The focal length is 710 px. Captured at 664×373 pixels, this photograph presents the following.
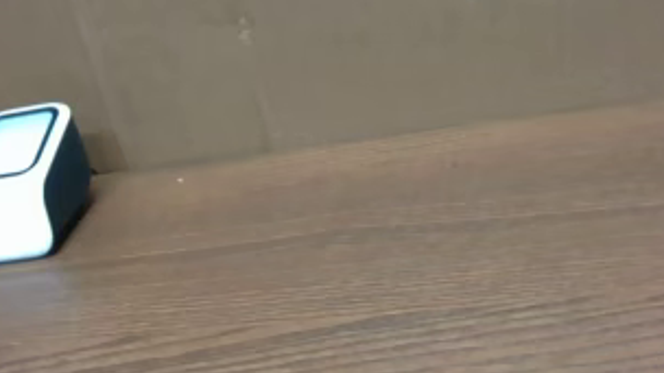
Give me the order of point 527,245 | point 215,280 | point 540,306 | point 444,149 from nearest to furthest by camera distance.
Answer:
point 540,306, point 527,245, point 215,280, point 444,149

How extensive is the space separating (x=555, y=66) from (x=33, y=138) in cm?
43.8

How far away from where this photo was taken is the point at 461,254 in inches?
17.74

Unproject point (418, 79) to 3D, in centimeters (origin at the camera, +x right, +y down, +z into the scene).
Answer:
(7.4, -9.2, 61.0)

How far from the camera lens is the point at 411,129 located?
0.633m

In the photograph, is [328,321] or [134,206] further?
[134,206]

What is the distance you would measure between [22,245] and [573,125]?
1.482ft

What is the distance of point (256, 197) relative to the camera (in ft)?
1.899

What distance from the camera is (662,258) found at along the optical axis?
40.6 centimetres

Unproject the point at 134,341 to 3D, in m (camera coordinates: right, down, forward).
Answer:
(-0.122, 0.095, 0.436)

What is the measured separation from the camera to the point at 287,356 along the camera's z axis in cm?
39.5

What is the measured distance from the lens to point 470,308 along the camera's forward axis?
40.1 centimetres

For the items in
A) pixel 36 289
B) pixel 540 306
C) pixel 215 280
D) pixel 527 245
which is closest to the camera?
pixel 540 306

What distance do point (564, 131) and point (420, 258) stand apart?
198mm

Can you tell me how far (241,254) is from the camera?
0.505m

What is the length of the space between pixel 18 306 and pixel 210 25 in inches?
10.97

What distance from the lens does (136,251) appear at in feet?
1.771

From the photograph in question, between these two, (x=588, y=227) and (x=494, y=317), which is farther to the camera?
(x=588, y=227)

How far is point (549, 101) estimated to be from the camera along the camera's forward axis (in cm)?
60.5

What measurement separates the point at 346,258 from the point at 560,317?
0.147 meters

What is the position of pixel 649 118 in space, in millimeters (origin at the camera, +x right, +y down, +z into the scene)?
(251, -54, 563)

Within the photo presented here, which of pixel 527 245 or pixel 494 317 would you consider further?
pixel 527 245

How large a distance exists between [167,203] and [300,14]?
0.648 ft
